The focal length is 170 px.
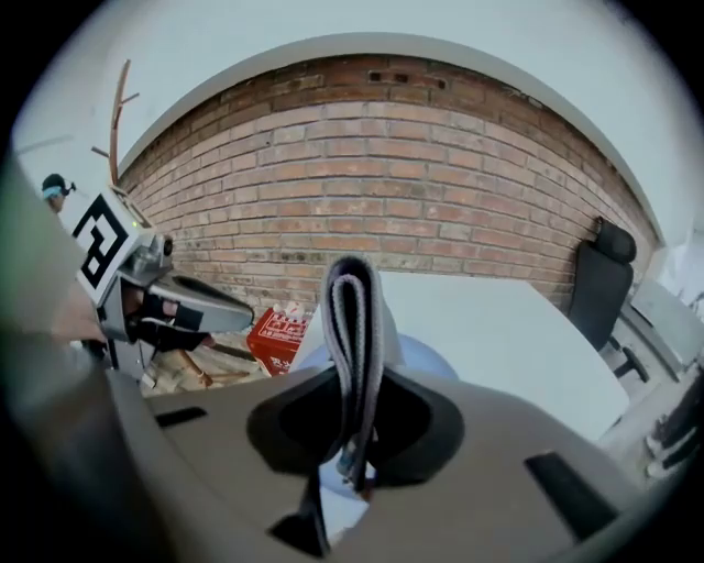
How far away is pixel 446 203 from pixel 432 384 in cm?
55.2

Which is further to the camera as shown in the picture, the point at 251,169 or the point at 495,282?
the point at 495,282

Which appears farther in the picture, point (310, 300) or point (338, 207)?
point (310, 300)

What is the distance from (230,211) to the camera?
0.55 metres

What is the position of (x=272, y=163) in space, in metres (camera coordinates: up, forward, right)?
(0.387, 0.454, -0.277)

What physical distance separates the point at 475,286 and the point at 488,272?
0.12 metres

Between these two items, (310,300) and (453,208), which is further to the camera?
(310,300)

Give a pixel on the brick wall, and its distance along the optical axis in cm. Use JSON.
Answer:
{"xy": [362, 153], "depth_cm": 42.4}

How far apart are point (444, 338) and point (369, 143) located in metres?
0.56

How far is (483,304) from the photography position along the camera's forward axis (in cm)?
42.9

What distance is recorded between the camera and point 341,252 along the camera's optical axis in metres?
0.58

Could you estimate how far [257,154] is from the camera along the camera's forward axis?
44.1 centimetres

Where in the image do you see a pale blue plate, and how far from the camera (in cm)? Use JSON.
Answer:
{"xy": [427, 354], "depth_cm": 25.6}

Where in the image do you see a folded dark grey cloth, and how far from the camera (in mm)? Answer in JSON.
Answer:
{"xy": [353, 312], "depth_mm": 97}

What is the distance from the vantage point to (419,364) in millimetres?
257

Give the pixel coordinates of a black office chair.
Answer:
[602, 276]

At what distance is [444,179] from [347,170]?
11.84 inches

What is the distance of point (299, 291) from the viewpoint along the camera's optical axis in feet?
2.25

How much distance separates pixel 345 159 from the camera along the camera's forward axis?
0.44 meters

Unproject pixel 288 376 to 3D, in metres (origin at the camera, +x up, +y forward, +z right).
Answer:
(-0.051, 0.077, -0.035)

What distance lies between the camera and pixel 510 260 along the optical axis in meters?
0.51
